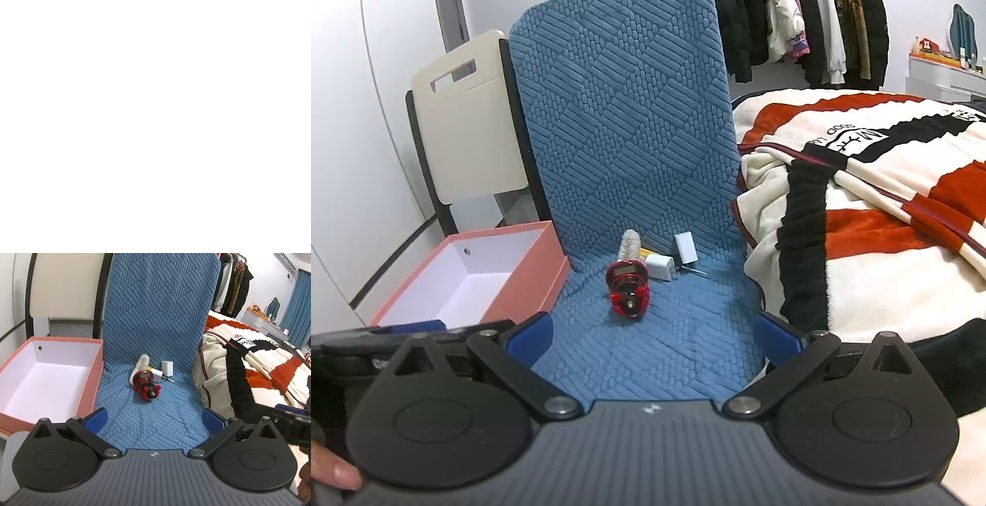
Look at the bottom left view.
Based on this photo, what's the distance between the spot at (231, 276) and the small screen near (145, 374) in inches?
around 69.4 in
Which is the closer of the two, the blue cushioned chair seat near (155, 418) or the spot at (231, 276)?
the blue cushioned chair seat near (155, 418)
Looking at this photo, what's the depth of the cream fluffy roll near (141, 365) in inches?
around 20.8 in
